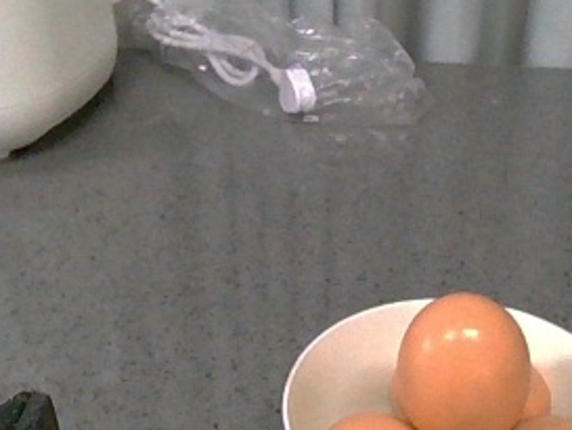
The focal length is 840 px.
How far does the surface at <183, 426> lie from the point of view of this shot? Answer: Its depth is about 32.7 centimetres.
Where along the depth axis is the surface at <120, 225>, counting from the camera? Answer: Approximately 46.3 centimetres.
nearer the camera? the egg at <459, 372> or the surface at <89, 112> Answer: The egg at <459, 372> is nearer.
